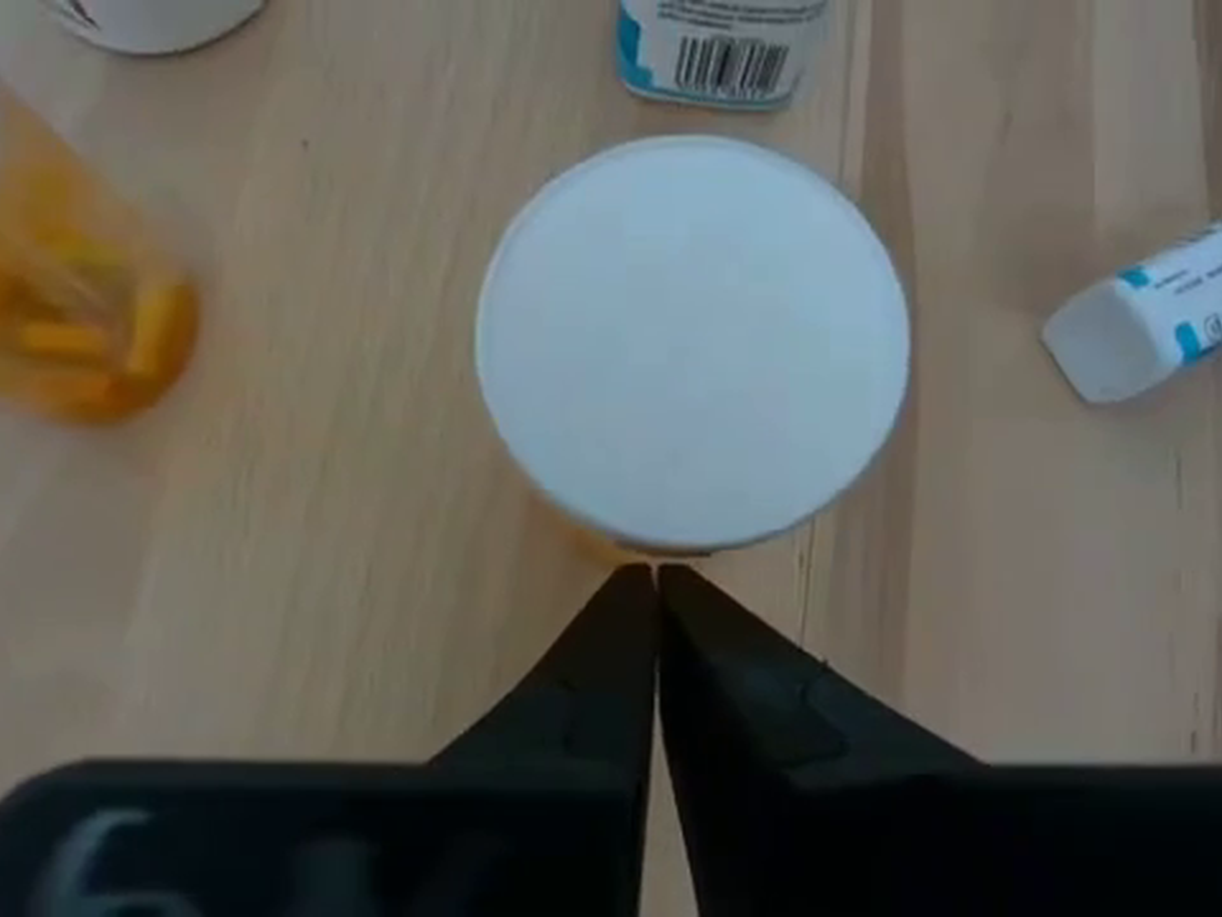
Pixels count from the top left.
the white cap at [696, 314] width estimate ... 4.3 cm
